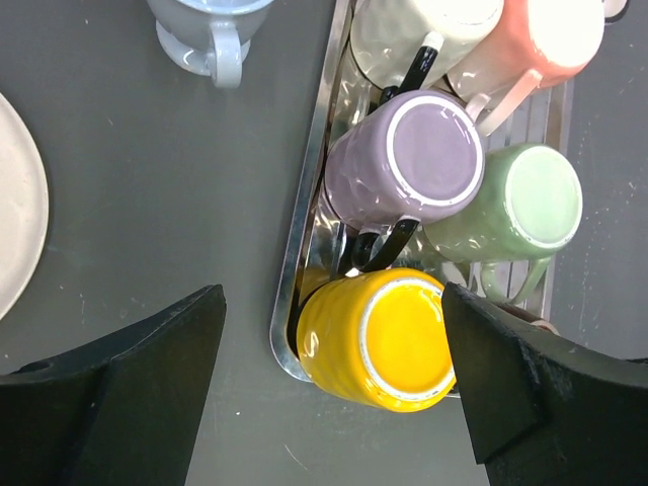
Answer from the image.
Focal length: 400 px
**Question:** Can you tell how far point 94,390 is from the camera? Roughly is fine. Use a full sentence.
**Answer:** The distance between the camera and point 94,390 comes out to 7 centimeters.

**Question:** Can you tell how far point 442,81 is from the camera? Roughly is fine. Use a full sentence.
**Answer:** The camera is separated from point 442,81 by 35 centimeters.

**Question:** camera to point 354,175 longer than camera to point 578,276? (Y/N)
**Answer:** N

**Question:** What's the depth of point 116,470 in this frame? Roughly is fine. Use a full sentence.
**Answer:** Point 116,470 has a depth from the camera of 8 centimeters.

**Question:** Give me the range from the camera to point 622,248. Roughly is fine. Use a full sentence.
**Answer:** Measured from the camera, point 622,248 is 42 centimeters away.

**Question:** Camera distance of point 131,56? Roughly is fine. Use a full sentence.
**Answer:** The scene depth at point 131,56 is 27 centimeters.

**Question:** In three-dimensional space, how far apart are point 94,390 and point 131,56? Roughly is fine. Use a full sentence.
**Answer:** The 3D distance between point 94,390 and point 131,56 comes to 27 centimeters.

